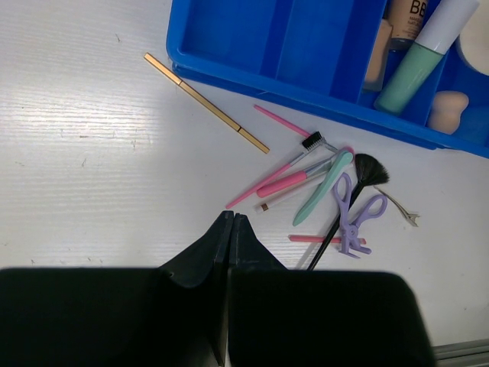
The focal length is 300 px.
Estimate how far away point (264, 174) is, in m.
0.333
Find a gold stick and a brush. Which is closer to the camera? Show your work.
Gold stick: at (148, 57), depth ≈ 28.2 cm
Brush: at (372, 173), depth ≈ 36.3 cm
Comparison: 28.2 < 36.3
Closer: gold stick
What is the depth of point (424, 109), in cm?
31.6
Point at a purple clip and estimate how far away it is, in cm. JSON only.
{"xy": [350, 241], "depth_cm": 36.3}
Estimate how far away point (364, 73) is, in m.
0.290
